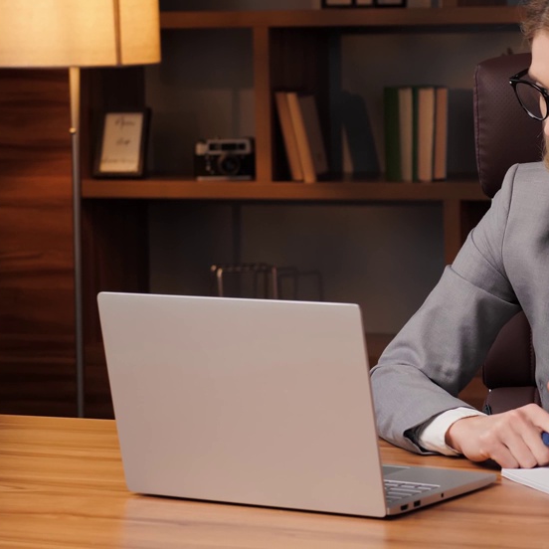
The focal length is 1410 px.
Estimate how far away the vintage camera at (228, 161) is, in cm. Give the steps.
Endpoints: (194, 158), (255, 158)
Real size ≈ 15.0 cm
Size in the image = 255 - 194 = 61 px
Depth = focal length * real size / size in the image = 1410 * 15.0 / 61 = 346.7 cm
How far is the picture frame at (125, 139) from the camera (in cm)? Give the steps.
Endpoints: (121, 110), (121, 177)
Real size ≈ 16.6 cm
Size in the image = 177 - 110 = 67 px
Depth = focal length * real size / size in the image = 1410 * 16.6 / 67 = 349.3 cm
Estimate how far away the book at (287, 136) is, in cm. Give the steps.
Endpoints: (280, 91), (298, 181)
Real size ≈ 22.2 cm
Size in the image = sqrt((298 - 280)^2 + (181 - 91)^2) = 92 px
Depth = focal length * real size / size in the image = 1410 * 22.2 / 92 = 340.2 cm
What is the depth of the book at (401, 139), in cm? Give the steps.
Endpoints: (398, 86), (400, 181)
Real size ≈ 22.8 cm
Size in the image = sqrt((400 - 398)^2 + (181 - 86)^2) = 95 px
Depth = focal length * real size / size in the image = 1410 * 22.8 / 95 = 338.4 cm
